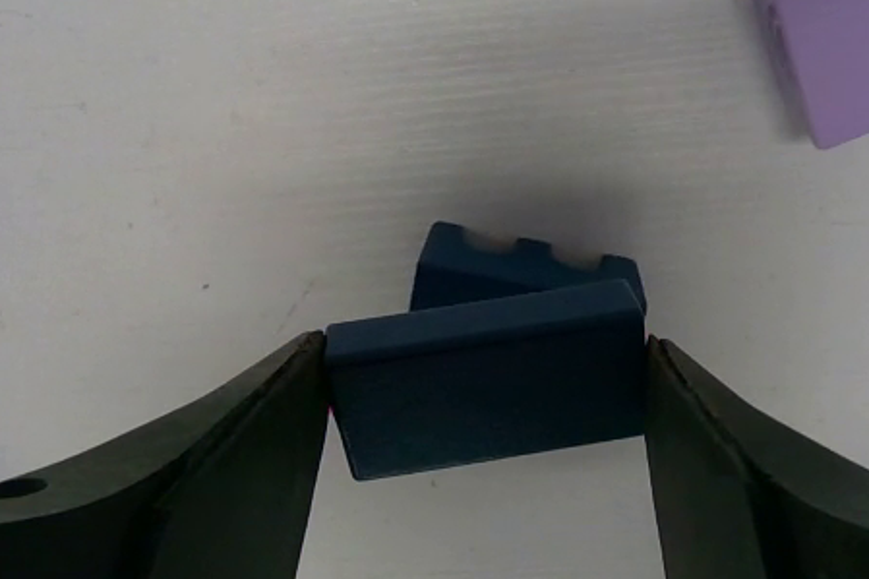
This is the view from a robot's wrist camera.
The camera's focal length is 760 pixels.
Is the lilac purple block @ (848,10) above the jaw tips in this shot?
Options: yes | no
yes
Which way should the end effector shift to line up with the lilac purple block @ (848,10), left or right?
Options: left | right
right
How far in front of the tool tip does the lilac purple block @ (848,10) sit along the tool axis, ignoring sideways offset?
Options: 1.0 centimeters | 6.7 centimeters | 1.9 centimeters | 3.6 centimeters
6.7 centimeters
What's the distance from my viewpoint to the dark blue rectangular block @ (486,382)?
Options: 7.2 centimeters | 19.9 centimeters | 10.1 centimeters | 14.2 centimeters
14.2 centimeters
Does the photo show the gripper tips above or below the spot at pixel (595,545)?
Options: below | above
above
